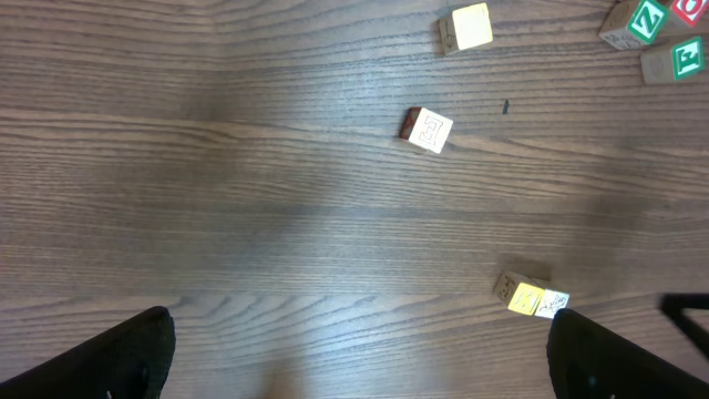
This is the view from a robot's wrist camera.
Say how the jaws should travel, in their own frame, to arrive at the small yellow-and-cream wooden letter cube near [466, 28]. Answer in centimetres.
right 8.8cm, then up 7.0cm, then forward 24.5cm

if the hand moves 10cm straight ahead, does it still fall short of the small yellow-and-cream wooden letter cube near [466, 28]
yes

